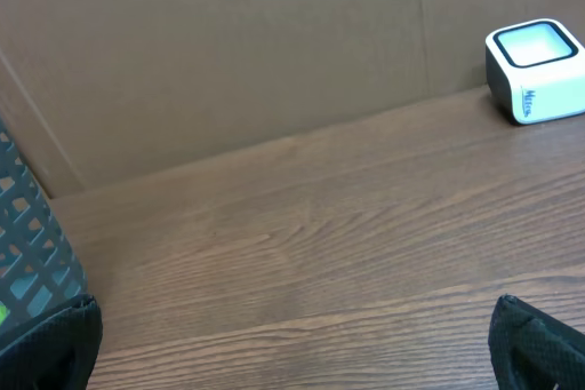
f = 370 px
Q1. Is the grey basket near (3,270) to your left, gripper-wise?
(A) No
(B) Yes
A1. B

Q2. Going 11 centimetres along the direction the fingers point: short of the grey basket still?
(A) No
(B) Yes
A2. B

